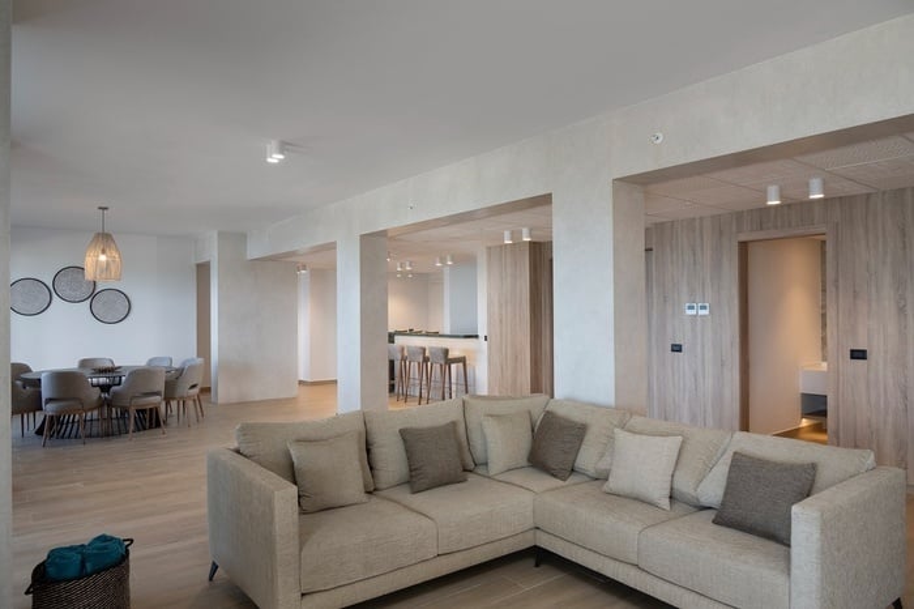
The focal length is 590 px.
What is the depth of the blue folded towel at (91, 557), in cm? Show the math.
Opposite edges: (43, 568), (129, 543)
Physical size ≈ 39.5 cm
Apparent size = √((129 - 43)² + (568 - 543)²) = 90 px
Distance from the camera = focal length · physical size / apparent size = 590 · 39.5 / 90 = 258.9 cm
